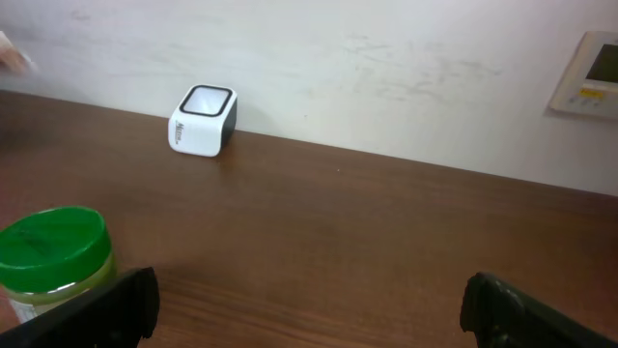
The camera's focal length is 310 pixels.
The arm's lateral step to align the jaws with the ribbed green lid is 17.6 centimeters to the left.
To be level with the ribbed green lid, the gripper must still advance 10.2 centimeters.
